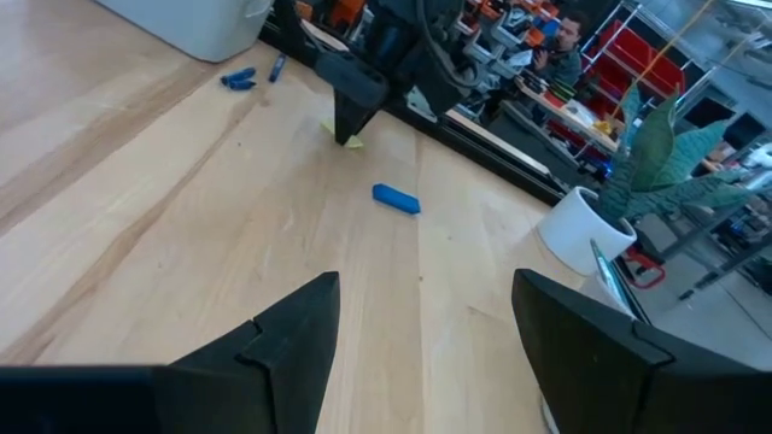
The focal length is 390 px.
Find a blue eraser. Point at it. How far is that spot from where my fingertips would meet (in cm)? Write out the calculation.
Where the fingertips would meet: pixel (426, 285), depth ≈ 10.9 cm
Blue eraser: pixel (390, 197), depth ≈ 37.5 cm
Ahead = object depth − fingertip depth = 37.5 − 10.9 = 26.6 cm
Right of the fingertips ≈ -0.9 cm
Down from the fingertips ≈ -4.0 cm
Distance = √(ahead² + right² + down²) = √(26.6² + (-0.9)² + (-4.0)²) = 26.9 cm
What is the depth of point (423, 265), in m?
0.336
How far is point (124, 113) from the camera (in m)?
0.278
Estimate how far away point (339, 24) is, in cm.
200.8
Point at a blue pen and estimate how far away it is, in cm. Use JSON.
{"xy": [282, 56], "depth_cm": 48.8}
